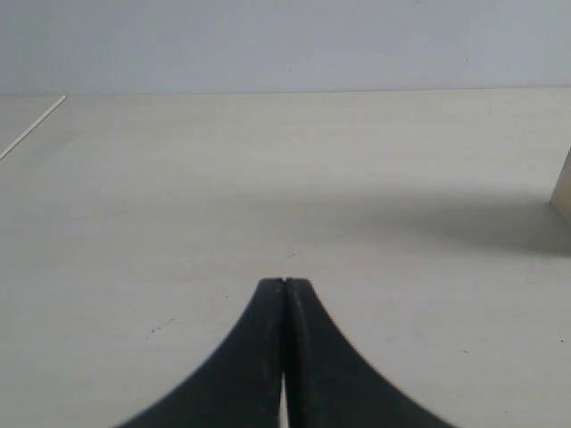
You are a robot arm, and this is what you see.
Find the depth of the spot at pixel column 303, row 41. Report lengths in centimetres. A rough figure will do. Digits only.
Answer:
62
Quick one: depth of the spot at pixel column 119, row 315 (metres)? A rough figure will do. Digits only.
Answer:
0.33
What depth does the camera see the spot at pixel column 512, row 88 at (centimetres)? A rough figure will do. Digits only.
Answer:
65
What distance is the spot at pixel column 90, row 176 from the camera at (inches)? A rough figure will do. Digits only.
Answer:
19
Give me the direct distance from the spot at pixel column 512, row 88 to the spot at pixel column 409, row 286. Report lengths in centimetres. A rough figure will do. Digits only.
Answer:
45
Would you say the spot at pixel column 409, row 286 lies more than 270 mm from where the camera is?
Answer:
Yes.
